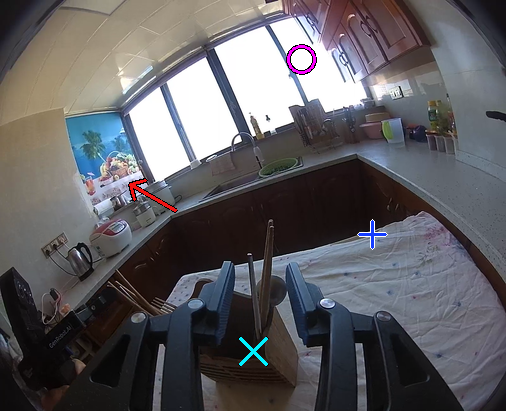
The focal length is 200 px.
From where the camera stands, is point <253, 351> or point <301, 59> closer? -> Point <253, 351>.
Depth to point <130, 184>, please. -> 1.885 m.
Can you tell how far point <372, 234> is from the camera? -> 0.427 m.
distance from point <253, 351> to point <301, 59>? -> 2.105 m.
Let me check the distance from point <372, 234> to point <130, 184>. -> 2.322 m.
